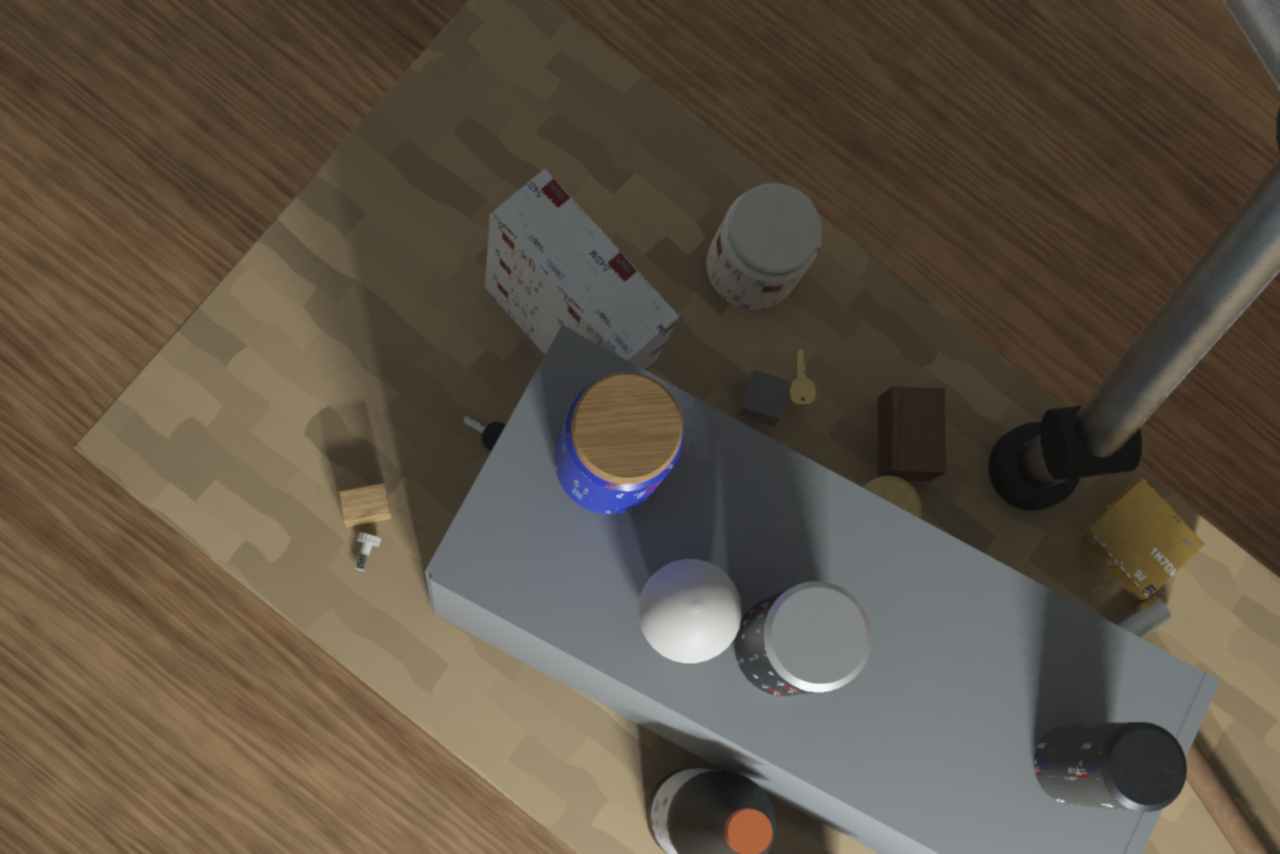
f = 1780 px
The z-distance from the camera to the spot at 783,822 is 1.49 m.
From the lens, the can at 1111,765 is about 1.06 m away.
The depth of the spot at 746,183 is 1.58 m.
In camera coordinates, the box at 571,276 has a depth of 1.32 m.
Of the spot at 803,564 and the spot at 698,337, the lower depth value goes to the spot at 803,564.
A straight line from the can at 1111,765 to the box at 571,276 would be 0.53 m long.
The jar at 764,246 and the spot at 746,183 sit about 0.15 m from each other.
